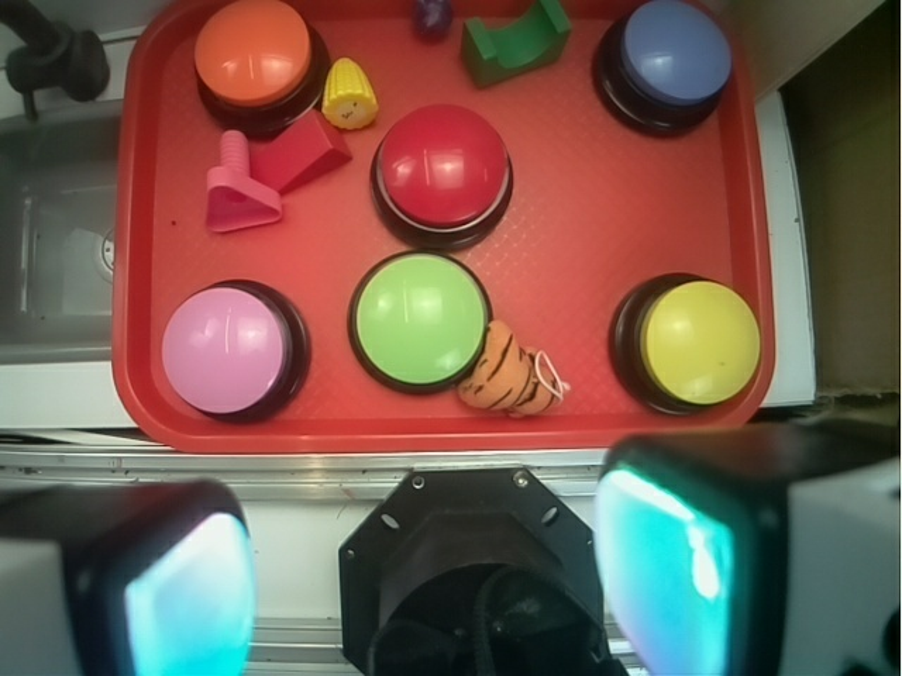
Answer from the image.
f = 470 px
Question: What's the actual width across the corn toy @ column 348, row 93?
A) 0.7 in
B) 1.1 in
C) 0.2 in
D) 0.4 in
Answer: B) 1.1 in

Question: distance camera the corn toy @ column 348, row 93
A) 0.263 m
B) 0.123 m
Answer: A) 0.263 m

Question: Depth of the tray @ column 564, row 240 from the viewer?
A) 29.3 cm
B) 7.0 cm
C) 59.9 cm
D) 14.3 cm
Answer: A) 29.3 cm

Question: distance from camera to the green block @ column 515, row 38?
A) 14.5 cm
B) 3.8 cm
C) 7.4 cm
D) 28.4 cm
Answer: D) 28.4 cm

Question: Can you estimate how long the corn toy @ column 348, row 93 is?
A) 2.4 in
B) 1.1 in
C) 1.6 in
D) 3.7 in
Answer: C) 1.6 in

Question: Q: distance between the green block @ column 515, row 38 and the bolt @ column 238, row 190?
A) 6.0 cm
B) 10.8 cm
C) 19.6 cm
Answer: C) 19.6 cm

